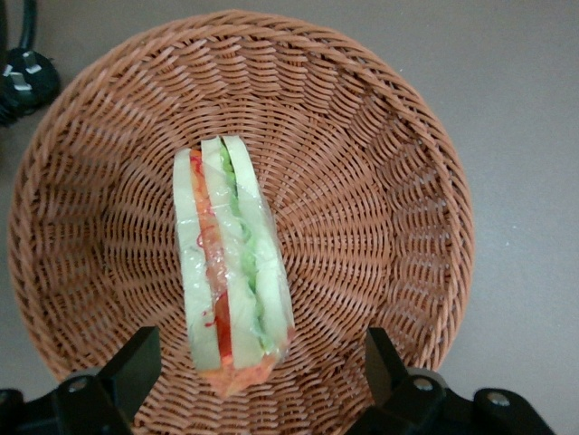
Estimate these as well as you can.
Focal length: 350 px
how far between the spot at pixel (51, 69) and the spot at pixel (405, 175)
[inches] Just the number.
10.1
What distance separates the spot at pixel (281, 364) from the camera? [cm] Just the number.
26.8
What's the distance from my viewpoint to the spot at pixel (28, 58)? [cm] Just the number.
23.5
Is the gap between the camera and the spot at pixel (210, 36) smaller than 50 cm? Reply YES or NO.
YES
